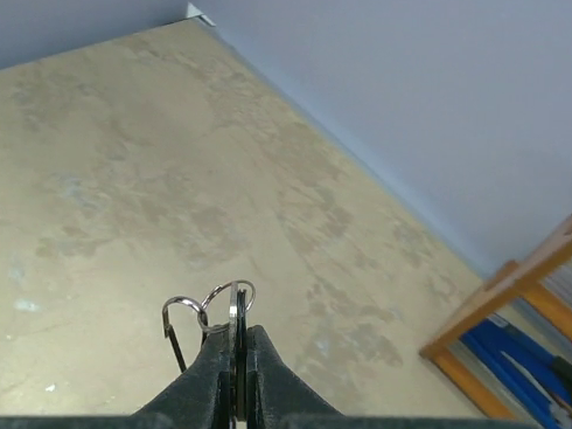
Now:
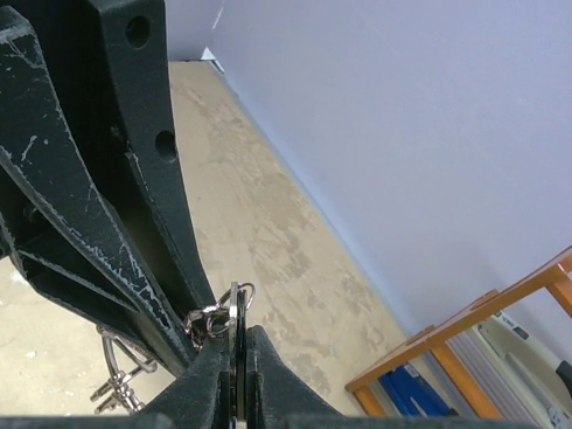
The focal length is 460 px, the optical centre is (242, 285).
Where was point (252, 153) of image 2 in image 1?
[262, 107]
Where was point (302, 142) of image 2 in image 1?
[316, 80]
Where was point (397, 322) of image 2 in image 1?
[468, 264]
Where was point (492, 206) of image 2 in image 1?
[567, 96]
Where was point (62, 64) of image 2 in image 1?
moved
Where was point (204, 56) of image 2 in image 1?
[189, 13]
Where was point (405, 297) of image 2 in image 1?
[472, 233]
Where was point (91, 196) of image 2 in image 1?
moved
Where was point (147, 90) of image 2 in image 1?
moved
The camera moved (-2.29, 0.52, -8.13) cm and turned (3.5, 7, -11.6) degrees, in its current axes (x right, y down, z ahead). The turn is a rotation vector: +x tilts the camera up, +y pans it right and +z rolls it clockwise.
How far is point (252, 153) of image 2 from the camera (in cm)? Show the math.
Match in image 1: (262, 107)
Lens distortion: small
Corrected for the turn = (262, 107) rotated by (-3.5, -7, 11.6) degrees = (238, 141)
Disparity in x = 238 − 252 = -14 px
Pixels from centre = 238 − 242 = -4 px
Depth = (focal length × move right − pixels from centre × move ahead) / disparity = (460 × (-2.29) − (-4) × (-8.13)) / (-14) = (-1053.4 − 32.52) / (-14) = -1085.92 / (-14) = 77.6 cm
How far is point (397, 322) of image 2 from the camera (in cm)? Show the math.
Match in image 1: (468, 264)
Lens distortion: small
Corrected for the turn = (468, 264) rotated by (-3.5, -7, 11.6) degrees = (399, 330)
Disparity in y = 330 − 322 = 8 px, too small to triangulate
Depth by eye ≈ 69.7 cm
